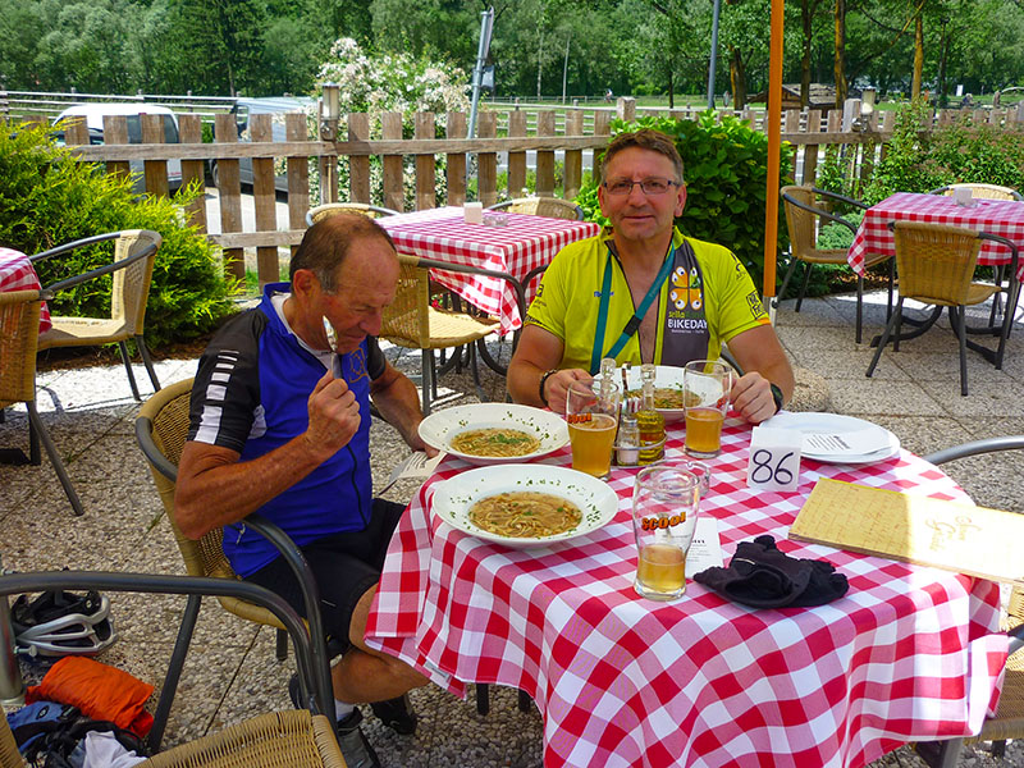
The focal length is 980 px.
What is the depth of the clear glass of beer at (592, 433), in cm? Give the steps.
Edges: (598, 376), (591, 475)
Actual size ≈ 16.3 cm
Apparent size = sqrt((598 - 591)^2 + (475 - 376)^2) = 99 px
Depth = focal length * actual size / apparent size = 980 * 16.3 / 99 = 161.4 cm
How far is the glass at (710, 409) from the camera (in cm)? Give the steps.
Edges: (707, 360), (707, 458)
Actual size ≈ 17.0 cm
Apparent size = 458 - 360 = 98 px
Depth = focal length * actual size / apparent size = 980 * 17.0 / 98 = 170.0 cm
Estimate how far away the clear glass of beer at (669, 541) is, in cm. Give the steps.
Edges: (669, 465), (655, 600)
Actual size ≈ 17.6 cm
Apparent size = sqrt((669 - 655)^2 + (600 - 465)^2) = 136 px
Depth = focal length * actual size / apparent size = 980 * 17.6 / 136 = 126.8 cm
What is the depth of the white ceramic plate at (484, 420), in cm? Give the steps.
Edges: (420, 437), (568, 430)
Actual size ≈ 26.2 cm
Apparent size = sqrt((568 - 420)^2 + (437 - 430)^2) = 148 px
Depth = focal length * actual size / apparent size = 980 * 26.2 / 148 = 173.5 cm
